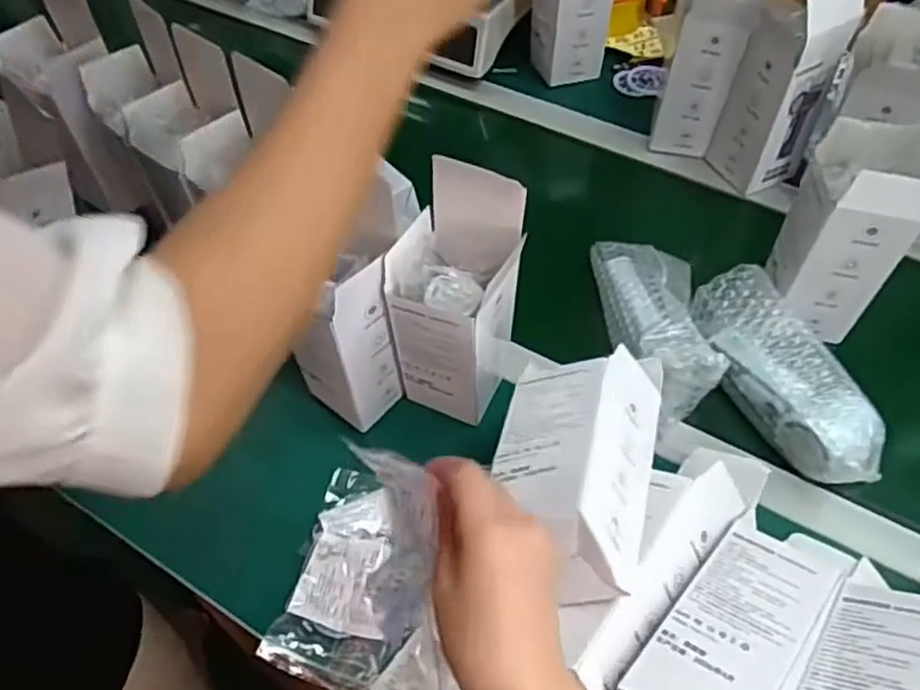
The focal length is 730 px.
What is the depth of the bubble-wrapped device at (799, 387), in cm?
63.4
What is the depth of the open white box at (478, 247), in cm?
58.5
